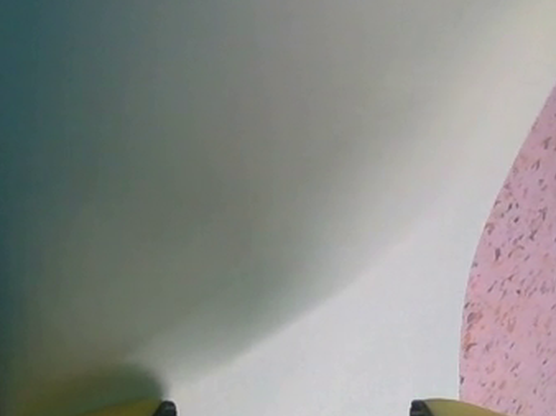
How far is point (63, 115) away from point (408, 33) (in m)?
0.06

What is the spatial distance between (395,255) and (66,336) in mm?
62

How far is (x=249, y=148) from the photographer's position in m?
0.09

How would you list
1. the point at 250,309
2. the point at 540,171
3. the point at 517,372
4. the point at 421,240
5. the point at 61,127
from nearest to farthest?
the point at 61,127, the point at 250,309, the point at 421,240, the point at 540,171, the point at 517,372

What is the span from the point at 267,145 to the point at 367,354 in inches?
2.13

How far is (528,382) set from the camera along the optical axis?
18.6 centimetres

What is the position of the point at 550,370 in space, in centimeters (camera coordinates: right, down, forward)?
(8.3, 5.0, 19.6)

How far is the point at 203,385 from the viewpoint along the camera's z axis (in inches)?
3.86

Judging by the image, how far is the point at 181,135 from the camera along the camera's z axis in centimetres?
7.8

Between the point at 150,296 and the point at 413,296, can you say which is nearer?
the point at 150,296

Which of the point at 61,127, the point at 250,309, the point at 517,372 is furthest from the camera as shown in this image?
the point at 517,372

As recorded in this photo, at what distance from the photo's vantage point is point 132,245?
8.0 centimetres

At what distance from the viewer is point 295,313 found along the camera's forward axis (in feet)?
0.34

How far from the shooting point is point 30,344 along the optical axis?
0.248ft

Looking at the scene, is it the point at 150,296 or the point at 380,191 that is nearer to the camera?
the point at 150,296

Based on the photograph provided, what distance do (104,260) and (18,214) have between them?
0.01 metres

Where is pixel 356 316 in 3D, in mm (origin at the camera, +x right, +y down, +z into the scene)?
(14, 20, 116)

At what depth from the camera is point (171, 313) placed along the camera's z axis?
0.09 meters

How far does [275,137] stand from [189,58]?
0.02 m

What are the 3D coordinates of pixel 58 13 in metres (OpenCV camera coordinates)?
(-0.022, -0.019, 0.063)

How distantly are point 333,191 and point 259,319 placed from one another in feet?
0.08

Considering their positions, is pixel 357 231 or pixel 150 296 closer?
pixel 150 296

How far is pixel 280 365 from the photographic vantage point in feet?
0.35
